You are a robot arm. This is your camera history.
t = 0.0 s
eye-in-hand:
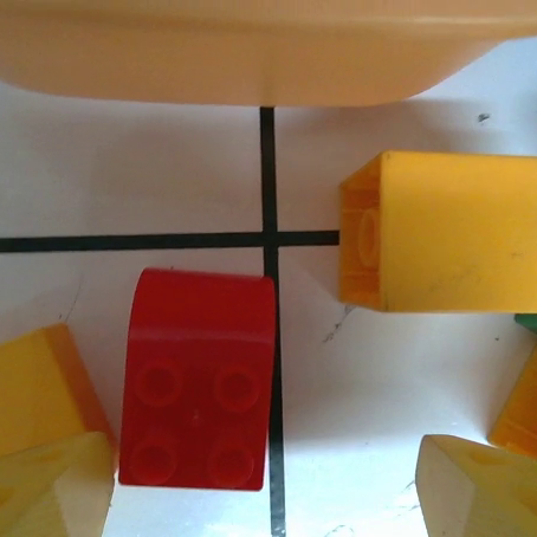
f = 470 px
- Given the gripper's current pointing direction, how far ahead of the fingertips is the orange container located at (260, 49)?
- 1.3 centimetres
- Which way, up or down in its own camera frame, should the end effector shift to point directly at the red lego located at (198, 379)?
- up
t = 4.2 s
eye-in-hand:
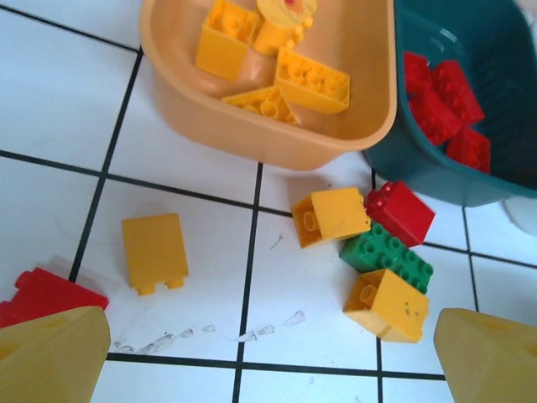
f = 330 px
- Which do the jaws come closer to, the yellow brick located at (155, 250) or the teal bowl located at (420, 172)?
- the yellow brick
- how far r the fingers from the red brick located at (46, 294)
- 12.9 centimetres
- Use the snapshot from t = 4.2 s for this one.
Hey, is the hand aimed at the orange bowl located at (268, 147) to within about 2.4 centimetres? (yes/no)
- yes
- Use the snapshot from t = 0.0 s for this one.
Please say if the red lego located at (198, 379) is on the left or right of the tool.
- left
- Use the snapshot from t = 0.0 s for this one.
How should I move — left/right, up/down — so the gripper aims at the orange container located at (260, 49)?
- left: 0.1 centimetres and up: 7.3 centimetres
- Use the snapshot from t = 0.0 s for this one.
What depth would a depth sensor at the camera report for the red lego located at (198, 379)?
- 10.0 centimetres
